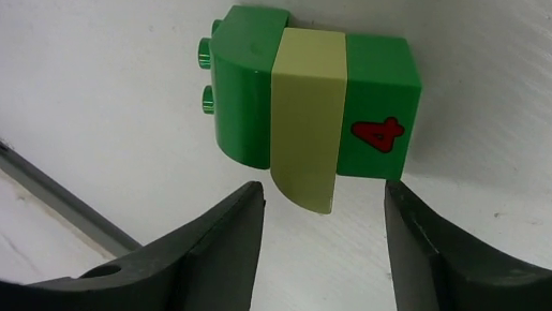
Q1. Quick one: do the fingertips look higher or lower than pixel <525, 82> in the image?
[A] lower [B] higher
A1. [A]

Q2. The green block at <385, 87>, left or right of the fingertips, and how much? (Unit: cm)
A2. 1.7 centimetres right

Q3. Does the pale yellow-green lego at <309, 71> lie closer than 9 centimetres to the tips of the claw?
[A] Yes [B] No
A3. [A]

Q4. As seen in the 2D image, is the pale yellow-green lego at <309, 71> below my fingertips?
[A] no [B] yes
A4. [A]

